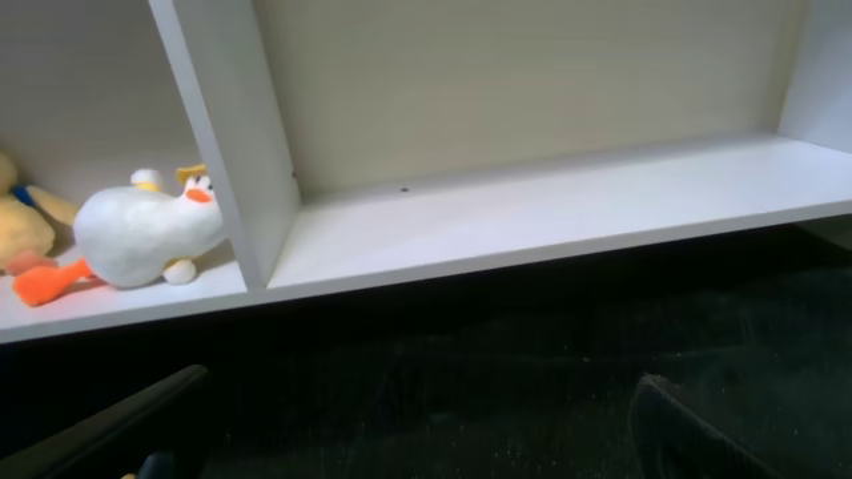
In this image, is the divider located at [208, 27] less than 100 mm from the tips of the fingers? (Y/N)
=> N.
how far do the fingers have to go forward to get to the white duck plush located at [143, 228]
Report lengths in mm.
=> 190 mm.
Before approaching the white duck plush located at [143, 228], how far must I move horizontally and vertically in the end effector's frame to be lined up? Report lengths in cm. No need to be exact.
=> 20 cm to the left and 6 cm down.
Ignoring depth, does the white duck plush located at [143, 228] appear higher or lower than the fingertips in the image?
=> Higher.
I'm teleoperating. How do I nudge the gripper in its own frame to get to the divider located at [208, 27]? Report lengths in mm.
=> 136 mm to the left, 65 mm up and 219 mm forward.
